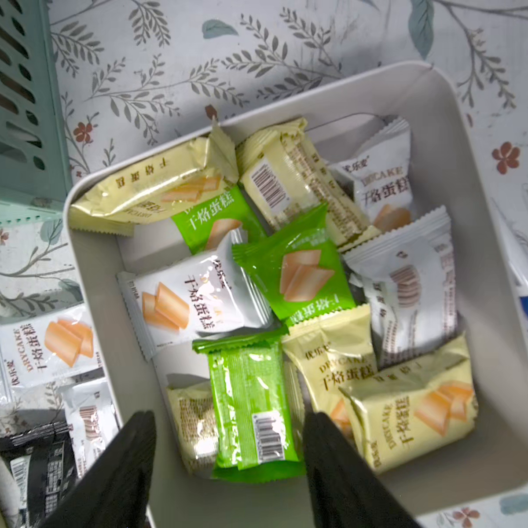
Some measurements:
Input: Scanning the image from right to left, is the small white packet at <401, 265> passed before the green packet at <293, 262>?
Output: yes
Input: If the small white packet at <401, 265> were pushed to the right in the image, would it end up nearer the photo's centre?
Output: no
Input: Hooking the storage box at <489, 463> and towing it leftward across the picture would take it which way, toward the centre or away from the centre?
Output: toward the centre
